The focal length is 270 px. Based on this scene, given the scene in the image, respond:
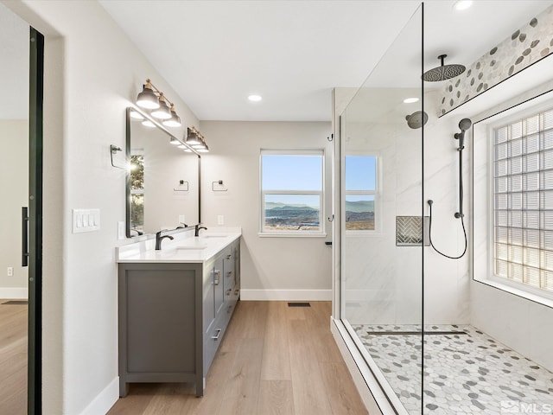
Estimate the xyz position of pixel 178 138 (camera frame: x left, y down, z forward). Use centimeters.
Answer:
(110, -77, 302)

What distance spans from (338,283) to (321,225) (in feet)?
3.98

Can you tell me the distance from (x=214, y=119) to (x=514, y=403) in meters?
3.98

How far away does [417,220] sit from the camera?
4.81ft

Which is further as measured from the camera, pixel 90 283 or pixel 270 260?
pixel 270 260

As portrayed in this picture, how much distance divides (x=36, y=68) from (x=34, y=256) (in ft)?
3.04

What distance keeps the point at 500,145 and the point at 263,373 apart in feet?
9.12

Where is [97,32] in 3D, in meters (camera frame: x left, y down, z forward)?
(1.05, -1.03, 1.58)

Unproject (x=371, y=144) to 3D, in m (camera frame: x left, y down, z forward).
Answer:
(-0.70, -0.46, 1.99)

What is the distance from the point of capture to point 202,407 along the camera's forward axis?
1.69 meters

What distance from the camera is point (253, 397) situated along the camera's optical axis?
5.86 feet

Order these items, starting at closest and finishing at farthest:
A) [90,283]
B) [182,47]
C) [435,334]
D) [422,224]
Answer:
[422,224] < [90,283] < [182,47] < [435,334]

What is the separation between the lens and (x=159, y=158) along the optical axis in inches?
98.4

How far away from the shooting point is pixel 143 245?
2.15 m

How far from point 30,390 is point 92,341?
11.7 inches

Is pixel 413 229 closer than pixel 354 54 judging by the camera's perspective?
Yes

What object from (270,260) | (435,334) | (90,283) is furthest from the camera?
(270,260)

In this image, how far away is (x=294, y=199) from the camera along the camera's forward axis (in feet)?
12.8

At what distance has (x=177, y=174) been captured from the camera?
3.00m

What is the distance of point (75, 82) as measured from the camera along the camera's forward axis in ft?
4.63

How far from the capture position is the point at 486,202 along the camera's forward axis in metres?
2.62

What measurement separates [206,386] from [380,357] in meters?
1.22

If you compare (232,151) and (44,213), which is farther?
(232,151)
